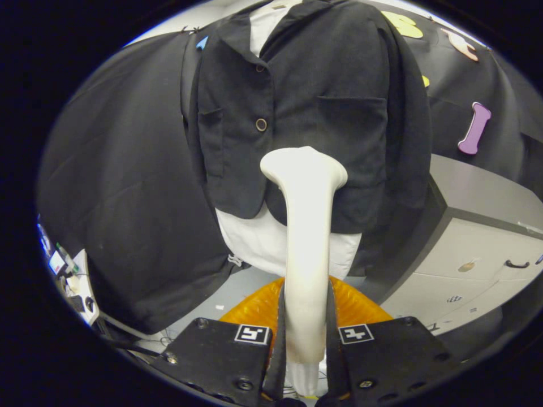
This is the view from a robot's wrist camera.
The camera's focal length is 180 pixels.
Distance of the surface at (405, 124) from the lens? 18.7 centimeters
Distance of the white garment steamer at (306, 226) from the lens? 13.0 centimeters
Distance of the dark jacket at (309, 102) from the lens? 20.7 centimeters
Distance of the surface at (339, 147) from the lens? 21.6 centimeters
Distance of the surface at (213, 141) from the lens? 32.1 centimeters
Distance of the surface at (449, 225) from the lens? 15.5 centimeters
